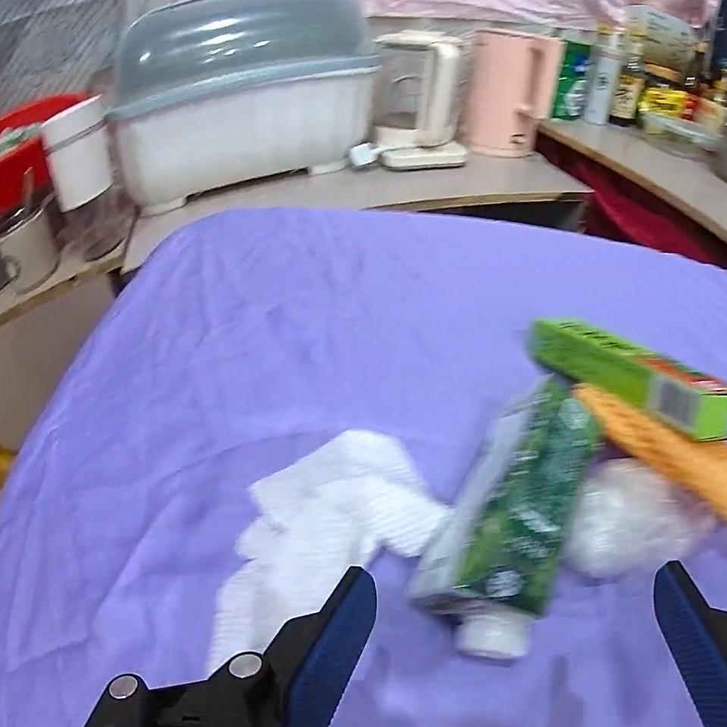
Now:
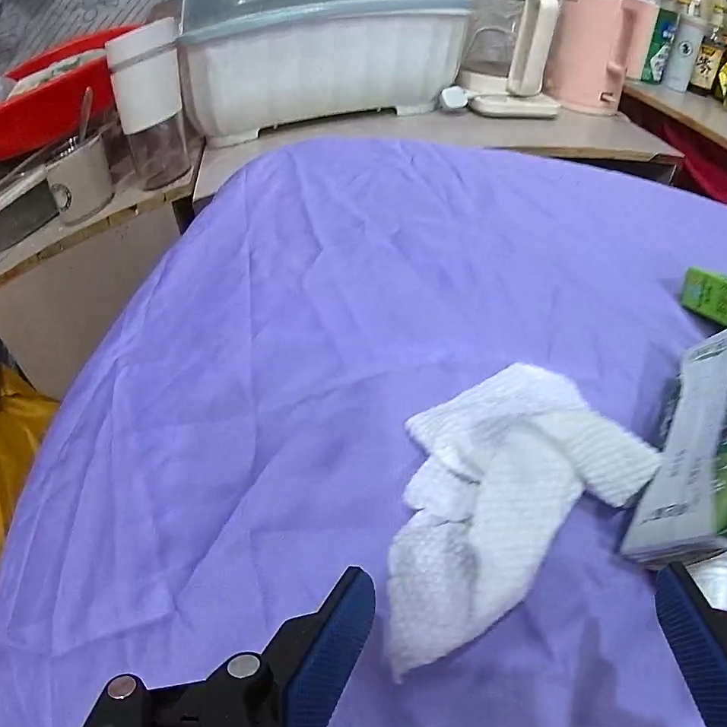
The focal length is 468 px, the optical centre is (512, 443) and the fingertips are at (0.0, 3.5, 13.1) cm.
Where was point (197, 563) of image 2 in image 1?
[104, 598]
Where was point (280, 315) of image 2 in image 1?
[170, 394]
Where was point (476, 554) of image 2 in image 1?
[275, 596]
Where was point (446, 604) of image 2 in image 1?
[251, 635]
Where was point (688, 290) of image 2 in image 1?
[534, 341]
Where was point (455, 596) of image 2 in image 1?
[258, 629]
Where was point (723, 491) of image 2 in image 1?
[475, 546]
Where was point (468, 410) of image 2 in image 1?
[299, 475]
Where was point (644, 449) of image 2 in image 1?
[432, 507]
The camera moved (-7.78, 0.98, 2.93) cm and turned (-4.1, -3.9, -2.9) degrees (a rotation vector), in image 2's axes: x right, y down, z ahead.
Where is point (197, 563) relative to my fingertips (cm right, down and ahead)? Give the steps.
In image 1: (104, 598)
Lens distortion: too large to triangulate
Depth by eye ~ 15.4 cm
Right of the camera ~ -12.8 cm
Down from the camera ~ 4.9 cm
Offset = (right, down, depth) - fingertips = (-12.8, 4.9, 15.4) - (0.0, 3.5, 13.1) = (-12.8, 1.4, 2.3) cm
Between the fingers? no
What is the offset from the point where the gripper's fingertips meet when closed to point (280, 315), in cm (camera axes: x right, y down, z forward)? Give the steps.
In image 1: (170, 394)
Lens distortion: too large to triangulate
Depth by eye ~ 23.3 cm
Right of the camera ~ -13.0 cm
Down from the camera ~ -7.1 cm
Offset = (right, down, depth) - fingertips = (-13.0, -7.1, 23.3) - (0.0, 3.5, 13.1) = (-13.0, -10.6, 10.2) cm
Between the fingers? no
